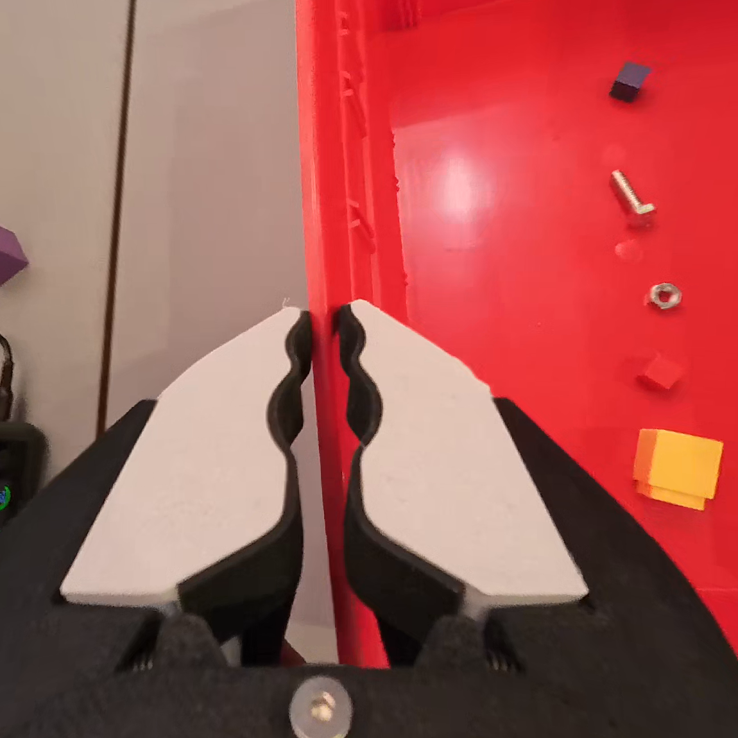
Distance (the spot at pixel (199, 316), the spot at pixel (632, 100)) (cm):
21.9
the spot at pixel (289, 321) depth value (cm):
11.5
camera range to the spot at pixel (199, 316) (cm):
25.4
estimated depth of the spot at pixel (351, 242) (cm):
16.0
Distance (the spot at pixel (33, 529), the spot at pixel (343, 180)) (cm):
12.8
